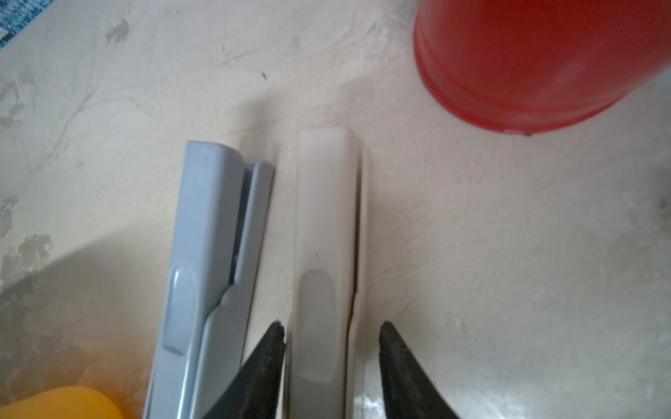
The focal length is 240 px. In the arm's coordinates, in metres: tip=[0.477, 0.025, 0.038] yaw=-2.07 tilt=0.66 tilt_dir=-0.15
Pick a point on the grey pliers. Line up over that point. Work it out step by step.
Grey pliers: at (207, 254)
Spot straight below the gripper: (333, 342)
Offset right in the picture ≈ -0.049 m
Offset up in the picture ≈ 0.032 m
Picture right, in the arm's axes = (cos(yaw), sin(yaw)) = (cos(-2.07), sin(-2.07)) = (-0.479, -0.878)
Picture up, in the arm's axes = (-sin(yaw), cos(yaw)) = (0.878, -0.479)
Move = offset right * picture right + offset up * picture up = -0.049 * (-0.479, -0.878) + 0.032 * (0.878, -0.479) = (0.052, 0.028) m
New position = tip + move = (0.477, 0.025) + (0.052, 0.028) = (0.529, 0.053) m
Distance to move = sqrt(0.052^2 + 0.028^2) = 0.059 m
Lined up already (within 0.02 m)? 0.059 >= 0.02, so no
